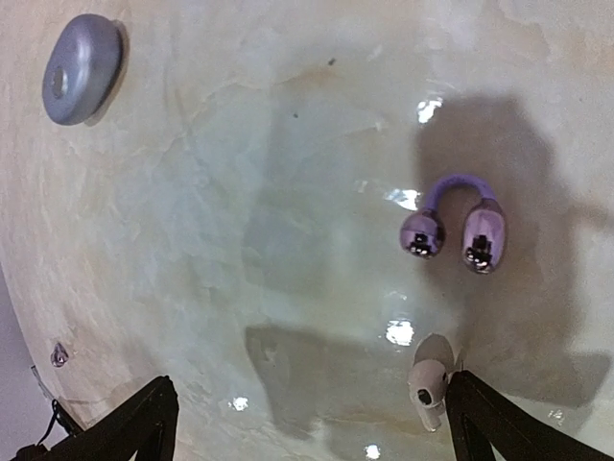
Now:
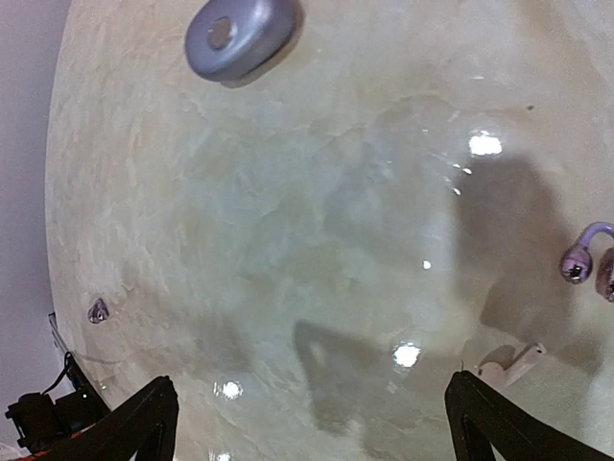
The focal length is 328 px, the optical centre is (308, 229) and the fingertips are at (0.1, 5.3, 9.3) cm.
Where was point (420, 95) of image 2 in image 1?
[222, 88]
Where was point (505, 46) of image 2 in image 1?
[295, 6]
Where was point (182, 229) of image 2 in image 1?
[89, 265]
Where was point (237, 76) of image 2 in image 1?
[89, 114]
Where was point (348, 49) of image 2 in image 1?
[162, 62]
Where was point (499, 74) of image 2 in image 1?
[293, 37]
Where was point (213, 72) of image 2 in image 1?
[66, 118]
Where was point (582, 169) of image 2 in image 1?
[410, 114]
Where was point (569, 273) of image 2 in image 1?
[413, 247]
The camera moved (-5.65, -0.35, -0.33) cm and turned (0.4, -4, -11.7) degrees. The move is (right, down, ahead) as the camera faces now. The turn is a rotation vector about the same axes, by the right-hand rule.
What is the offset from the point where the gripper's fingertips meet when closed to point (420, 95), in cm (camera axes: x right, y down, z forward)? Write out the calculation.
Match in image 1: (222, 88)
Lens distortion: too large to triangulate
Depth ≈ 11.5 cm
Right of the camera ≈ 4.4 cm
Down from the camera ≈ -5.2 cm
From the fingertips = (right, down, depth) − fingertips = (4.4, -5.2, 11.5) − (0.1, 5.3, 9.3) = (4.3, -10.5, 2.2) cm
Would closing now pinch that exact spot? no
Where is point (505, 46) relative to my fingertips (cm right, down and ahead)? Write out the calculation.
Match in image 1: (295, 6)
Lens distortion: too large to triangulate
Depth ≈ 9.4 cm
Right of the camera ≈ 7.4 cm
Down from the camera ≈ -6.8 cm
From the fingertips = (right, down, depth) − fingertips = (7.4, -6.8, 9.4) − (0.1, 5.3, 9.3) = (7.3, -12.1, 0.1) cm
Would closing now pinch that exact spot? no
